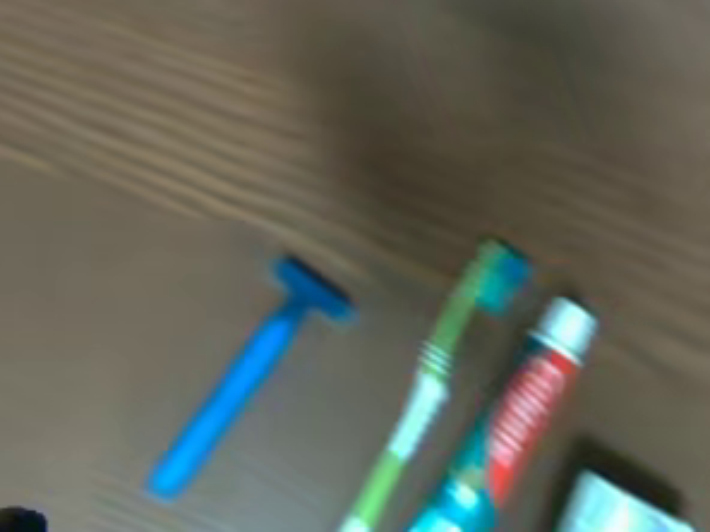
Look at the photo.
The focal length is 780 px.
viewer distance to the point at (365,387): 0.352 meters
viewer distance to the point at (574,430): 0.348 meters
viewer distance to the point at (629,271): 0.364 meters
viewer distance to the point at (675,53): 0.387 meters
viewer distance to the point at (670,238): 0.367 meters
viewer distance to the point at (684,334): 0.357 meters
